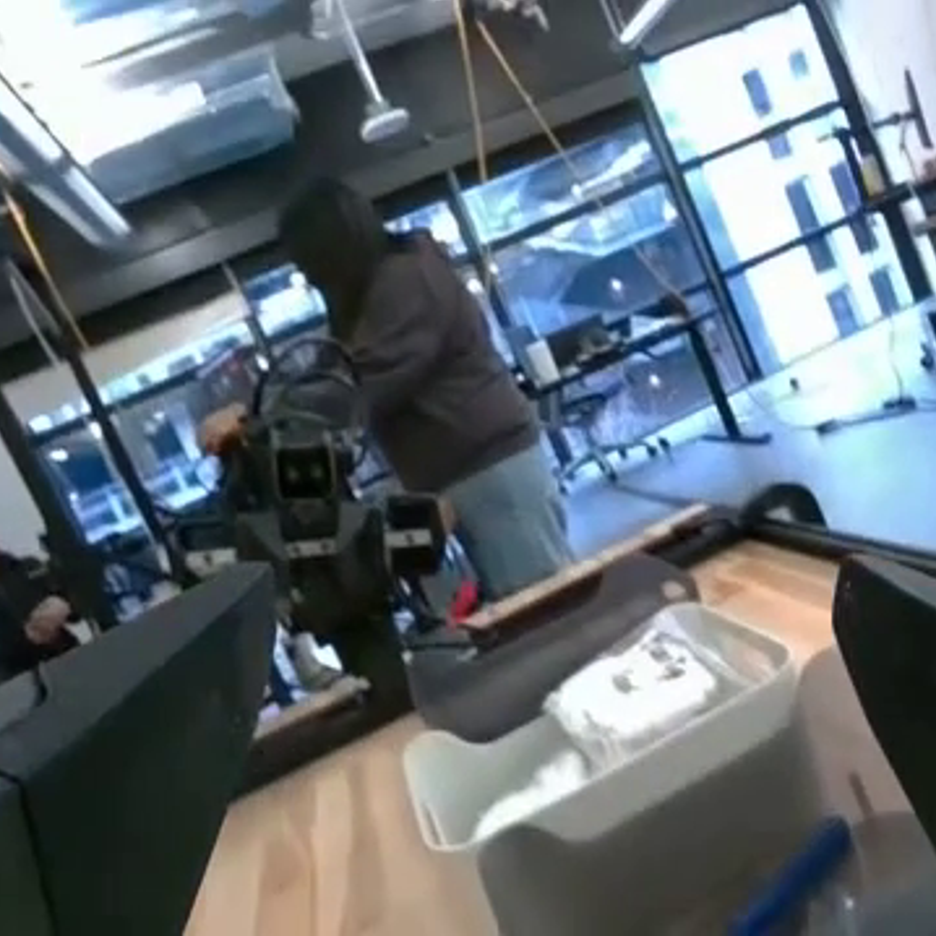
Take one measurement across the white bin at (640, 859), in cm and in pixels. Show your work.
Real size ≈ 15.6 cm
Edges: (481, 876), (794, 716)
Size in pixels = sqrt((794 - 481)^2 + (876 - 716)^2) = 352 px
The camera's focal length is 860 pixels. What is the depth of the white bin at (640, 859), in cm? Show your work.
Distance = focal length * real size / size in pixels = 860 * 15.6 / 352 = 38.1 cm
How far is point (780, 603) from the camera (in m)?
0.656
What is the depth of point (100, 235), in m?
4.014
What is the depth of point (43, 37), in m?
3.196
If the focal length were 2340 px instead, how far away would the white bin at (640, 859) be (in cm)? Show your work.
Distance = focal length * real size / size in pixels = 2340 * 15.6 / 352 = 103.7 cm
